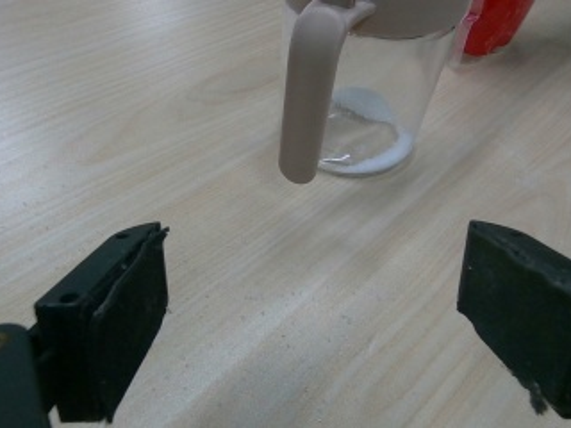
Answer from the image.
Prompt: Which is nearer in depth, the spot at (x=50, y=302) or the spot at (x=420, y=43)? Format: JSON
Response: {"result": "spot at (x=50, y=302)"}

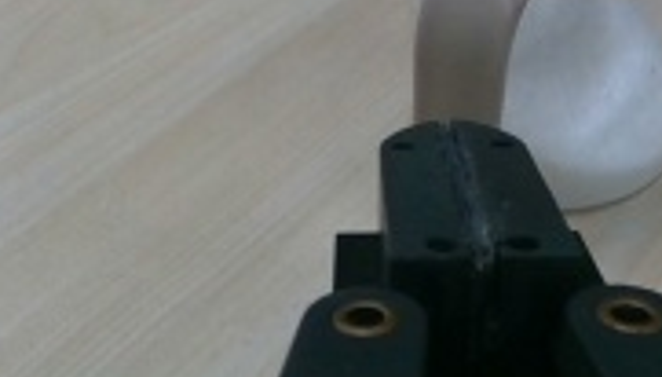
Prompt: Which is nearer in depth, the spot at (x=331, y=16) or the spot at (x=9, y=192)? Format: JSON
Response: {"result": "spot at (x=9, y=192)"}

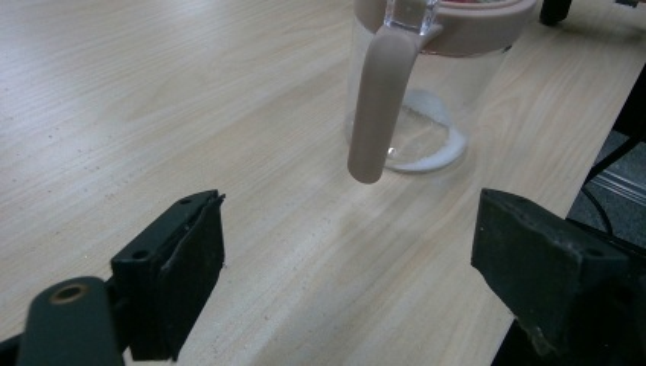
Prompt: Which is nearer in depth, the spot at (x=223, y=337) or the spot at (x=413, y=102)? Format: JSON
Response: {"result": "spot at (x=223, y=337)"}

